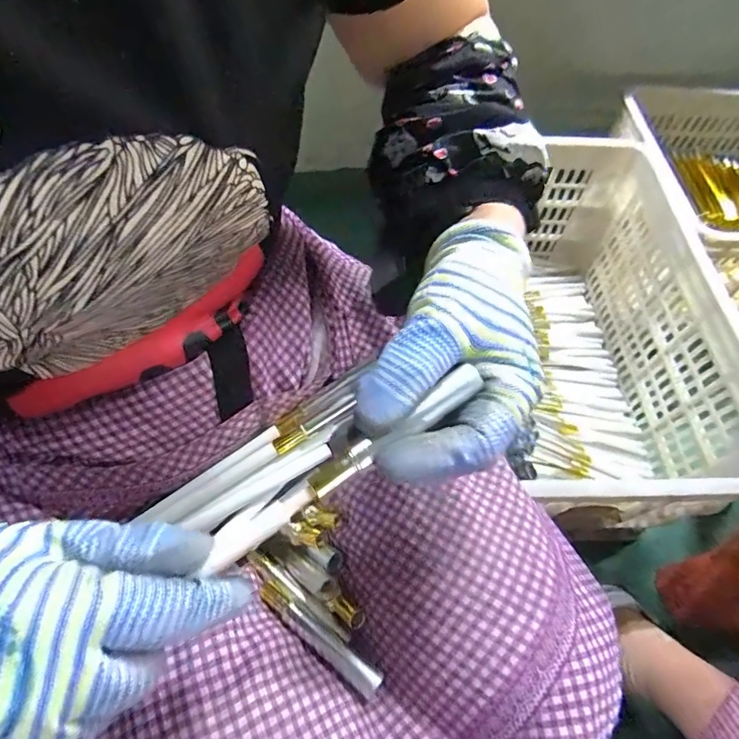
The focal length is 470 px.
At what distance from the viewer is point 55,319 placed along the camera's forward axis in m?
0.18

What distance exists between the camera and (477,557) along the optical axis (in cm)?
26.3

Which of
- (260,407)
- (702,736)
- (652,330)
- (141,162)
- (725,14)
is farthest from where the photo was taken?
(725,14)

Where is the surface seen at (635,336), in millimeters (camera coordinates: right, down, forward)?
(394, -50, 693)

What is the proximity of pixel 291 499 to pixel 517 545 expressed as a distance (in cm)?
14.8

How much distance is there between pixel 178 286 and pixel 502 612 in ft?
0.76

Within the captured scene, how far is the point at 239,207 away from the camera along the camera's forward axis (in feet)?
0.65

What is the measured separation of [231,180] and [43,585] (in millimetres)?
159

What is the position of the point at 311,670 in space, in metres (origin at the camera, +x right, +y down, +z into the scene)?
(-0.032, 0.168, 0.260)

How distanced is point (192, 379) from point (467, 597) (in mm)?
204

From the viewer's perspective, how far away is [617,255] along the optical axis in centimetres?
73.6

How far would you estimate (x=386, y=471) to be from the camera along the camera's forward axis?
19.4 centimetres

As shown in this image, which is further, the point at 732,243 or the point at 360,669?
the point at 732,243

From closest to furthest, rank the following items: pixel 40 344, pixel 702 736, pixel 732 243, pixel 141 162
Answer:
pixel 141 162, pixel 40 344, pixel 702 736, pixel 732 243

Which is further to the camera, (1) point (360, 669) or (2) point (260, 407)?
(2) point (260, 407)

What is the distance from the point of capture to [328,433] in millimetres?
328

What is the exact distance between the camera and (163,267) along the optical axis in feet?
0.64

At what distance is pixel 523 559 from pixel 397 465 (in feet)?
0.41

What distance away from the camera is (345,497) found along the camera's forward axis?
30.4 cm

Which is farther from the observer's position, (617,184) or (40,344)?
(617,184)

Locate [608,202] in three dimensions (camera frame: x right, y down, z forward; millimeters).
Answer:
(382, -267, 749)

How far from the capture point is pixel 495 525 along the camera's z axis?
0.28m

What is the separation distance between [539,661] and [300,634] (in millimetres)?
133
